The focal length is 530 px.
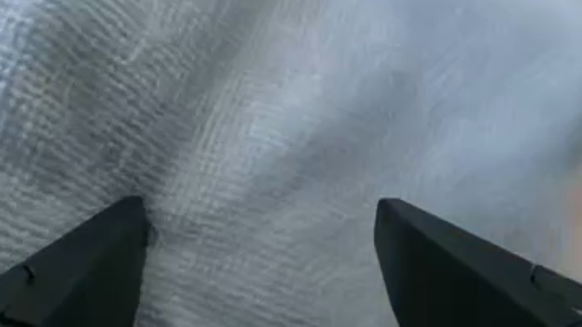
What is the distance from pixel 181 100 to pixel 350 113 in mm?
47

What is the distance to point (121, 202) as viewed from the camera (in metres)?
0.10

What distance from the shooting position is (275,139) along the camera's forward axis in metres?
0.13

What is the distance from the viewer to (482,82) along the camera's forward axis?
16.7 cm

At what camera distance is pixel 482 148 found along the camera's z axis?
0.533 feet

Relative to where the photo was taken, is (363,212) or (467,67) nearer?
(363,212)

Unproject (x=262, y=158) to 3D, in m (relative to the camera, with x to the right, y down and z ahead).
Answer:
(-0.007, -0.001, 0.124)

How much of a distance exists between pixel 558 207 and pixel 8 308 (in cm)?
16.4

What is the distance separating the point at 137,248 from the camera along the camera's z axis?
0.09 metres

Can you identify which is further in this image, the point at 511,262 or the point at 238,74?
the point at 238,74

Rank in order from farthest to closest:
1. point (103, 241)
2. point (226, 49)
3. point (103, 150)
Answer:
point (226, 49)
point (103, 150)
point (103, 241)

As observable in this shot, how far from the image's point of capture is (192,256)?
0.11 m

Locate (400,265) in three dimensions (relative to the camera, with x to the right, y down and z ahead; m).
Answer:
(0.019, 0.018, 0.099)

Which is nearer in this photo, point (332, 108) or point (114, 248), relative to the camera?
point (114, 248)

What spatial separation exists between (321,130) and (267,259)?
0.04 m

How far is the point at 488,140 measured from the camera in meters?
0.16

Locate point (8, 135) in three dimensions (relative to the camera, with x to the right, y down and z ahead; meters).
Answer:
(-0.053, -0.005, 0.092)

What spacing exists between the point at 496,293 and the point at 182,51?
0.262 ft

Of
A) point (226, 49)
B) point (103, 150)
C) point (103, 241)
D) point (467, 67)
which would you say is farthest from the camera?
point (467, 67)

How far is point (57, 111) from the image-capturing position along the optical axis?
9.8 cm

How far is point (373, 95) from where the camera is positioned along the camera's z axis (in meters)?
0.15

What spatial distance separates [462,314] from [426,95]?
0.285ft
